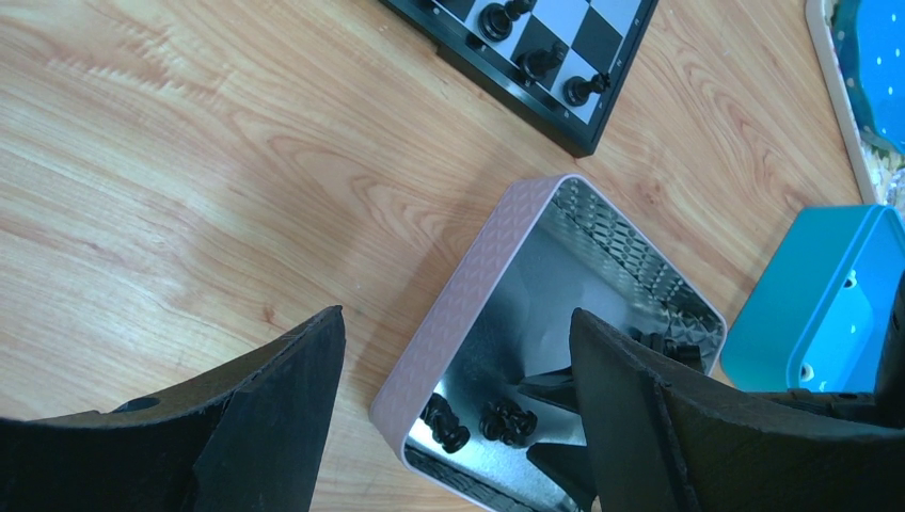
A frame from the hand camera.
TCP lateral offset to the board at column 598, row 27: Right by 0.085 m.
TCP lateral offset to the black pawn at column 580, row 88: Right by 0.070 m.
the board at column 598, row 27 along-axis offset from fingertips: 0.210 m.
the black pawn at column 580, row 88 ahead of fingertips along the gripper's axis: 0.167 m.
